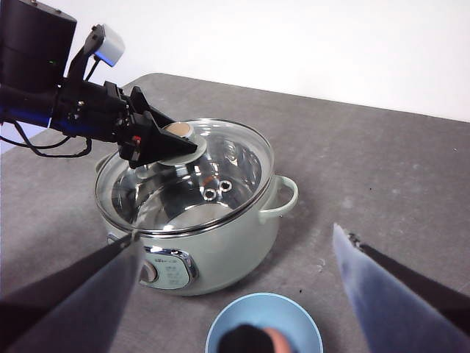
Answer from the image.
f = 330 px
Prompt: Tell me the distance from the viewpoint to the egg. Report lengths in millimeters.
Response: Close to 378 mm.

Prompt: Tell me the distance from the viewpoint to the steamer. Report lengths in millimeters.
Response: Close to 386 mm.

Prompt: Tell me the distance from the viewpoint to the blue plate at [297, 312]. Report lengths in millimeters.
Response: Close to 372 mm.

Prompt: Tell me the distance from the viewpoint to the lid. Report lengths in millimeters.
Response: Close to 525 mm.

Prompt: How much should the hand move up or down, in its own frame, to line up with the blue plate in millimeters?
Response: Jog 205 mm down.

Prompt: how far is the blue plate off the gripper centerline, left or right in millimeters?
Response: It's 63 mm to the right.

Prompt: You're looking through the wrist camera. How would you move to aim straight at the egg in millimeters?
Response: The move is 40 mm to the right and 241 mm down.

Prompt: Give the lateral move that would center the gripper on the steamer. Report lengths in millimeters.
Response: 22 mm to the left to line up with the steamer.

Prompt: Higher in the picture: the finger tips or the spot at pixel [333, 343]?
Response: In the picture, the finger tips appear higher than the spot at pixel [333, 343].

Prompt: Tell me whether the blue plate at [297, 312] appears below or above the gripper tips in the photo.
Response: The blue plate at [297, 312] appears below the gripper tips in the photo.

